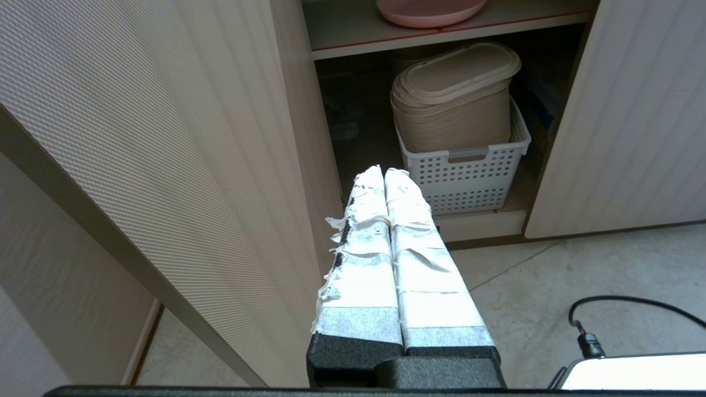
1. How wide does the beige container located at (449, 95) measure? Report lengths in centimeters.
The beige container located at (449, 95): about 22.7 centimeters.
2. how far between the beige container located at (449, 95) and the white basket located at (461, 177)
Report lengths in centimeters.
It's about 19.4 centimeters.
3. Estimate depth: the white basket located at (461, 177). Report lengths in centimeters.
It's about 77.3 centimeters away.
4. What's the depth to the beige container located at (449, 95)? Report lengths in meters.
Around 0.652 meters.
